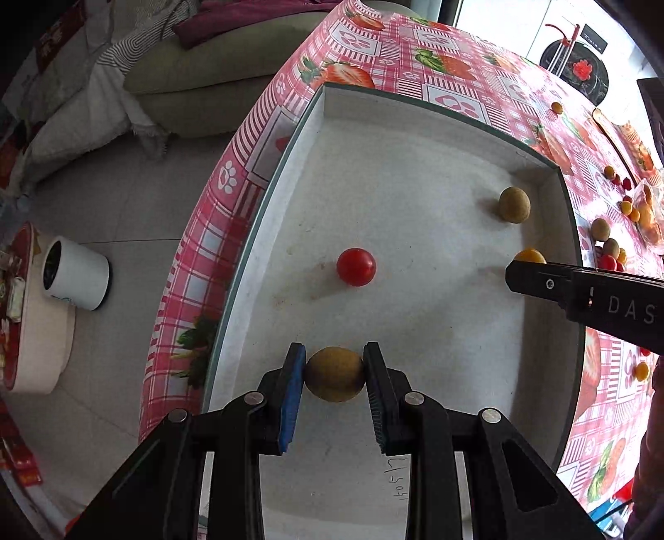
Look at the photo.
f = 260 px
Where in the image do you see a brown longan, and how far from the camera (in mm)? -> (335,374), 105 mm
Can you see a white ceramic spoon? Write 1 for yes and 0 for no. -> 0
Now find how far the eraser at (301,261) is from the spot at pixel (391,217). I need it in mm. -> not in the image
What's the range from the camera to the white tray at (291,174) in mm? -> roughly 145 mm
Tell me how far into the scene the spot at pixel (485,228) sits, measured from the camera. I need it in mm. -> roughly 153 mm
